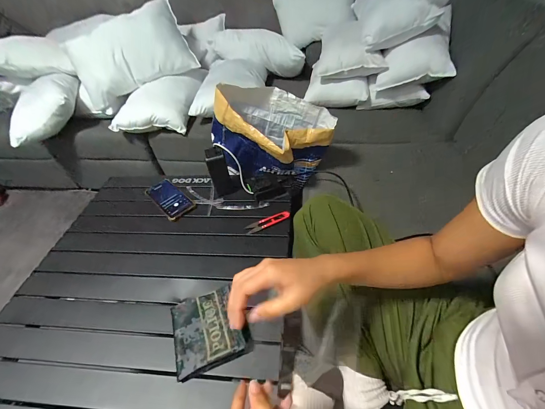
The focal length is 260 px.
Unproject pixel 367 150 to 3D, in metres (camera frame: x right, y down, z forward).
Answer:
(0.347, -0.199, 0.940)

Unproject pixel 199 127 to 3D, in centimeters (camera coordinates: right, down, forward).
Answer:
(-31.9, -33.5, 111.6)

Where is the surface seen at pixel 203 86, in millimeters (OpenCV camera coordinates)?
(-299, -513, 1115)

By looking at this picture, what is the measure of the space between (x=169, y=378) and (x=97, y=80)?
1145 millimetres

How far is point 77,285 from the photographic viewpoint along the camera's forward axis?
56.9 centimetres

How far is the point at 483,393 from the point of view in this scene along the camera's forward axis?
28.3 centimetres

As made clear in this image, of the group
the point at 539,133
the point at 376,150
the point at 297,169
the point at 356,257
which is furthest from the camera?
the point at 376,150

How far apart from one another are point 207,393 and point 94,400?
18.6 cm

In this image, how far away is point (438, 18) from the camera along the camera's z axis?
2.793ft

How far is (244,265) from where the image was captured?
22.73 inches

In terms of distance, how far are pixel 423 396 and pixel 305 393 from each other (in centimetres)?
18.1

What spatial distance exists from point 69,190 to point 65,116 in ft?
1.664

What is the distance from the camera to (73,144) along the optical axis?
1323 mm

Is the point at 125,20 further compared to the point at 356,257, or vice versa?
the point at 125,20

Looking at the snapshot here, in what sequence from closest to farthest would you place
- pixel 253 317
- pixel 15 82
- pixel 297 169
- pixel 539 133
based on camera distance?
pixel 539 133, pixel 253 317, pixel 297 169, pixel 15 82

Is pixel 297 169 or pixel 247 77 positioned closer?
pixel 297 169

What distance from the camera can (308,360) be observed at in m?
0.481

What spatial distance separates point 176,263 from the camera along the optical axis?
1.958 feet

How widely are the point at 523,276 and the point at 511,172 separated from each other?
9.2 centimetres

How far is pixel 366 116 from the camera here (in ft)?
3.698

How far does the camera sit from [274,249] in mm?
602

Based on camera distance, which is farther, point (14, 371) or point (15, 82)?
point (15, 82)

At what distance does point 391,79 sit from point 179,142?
0.883 metres
